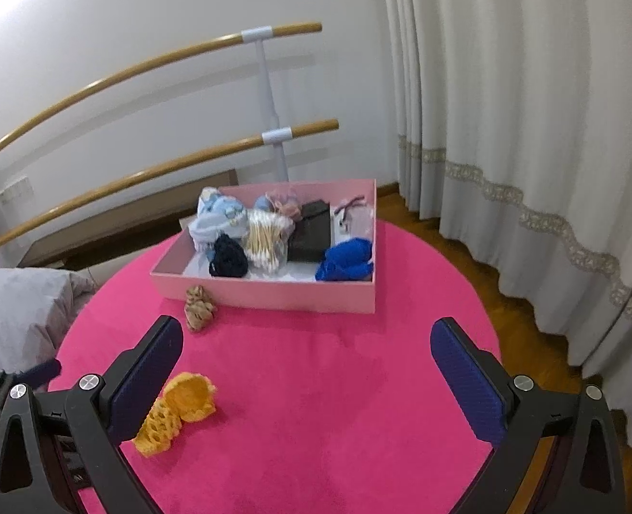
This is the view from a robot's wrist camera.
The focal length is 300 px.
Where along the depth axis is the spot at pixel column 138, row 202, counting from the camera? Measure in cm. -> 146.2 centimetres
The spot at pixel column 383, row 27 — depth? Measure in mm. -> 1293 millimetres
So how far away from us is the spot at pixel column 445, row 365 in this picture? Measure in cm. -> 9.8 centimetres
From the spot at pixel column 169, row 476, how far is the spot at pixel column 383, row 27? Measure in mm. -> 1935 millimetres
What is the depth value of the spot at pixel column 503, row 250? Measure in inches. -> 45.3 inches
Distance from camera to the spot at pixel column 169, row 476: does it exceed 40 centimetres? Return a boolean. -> False
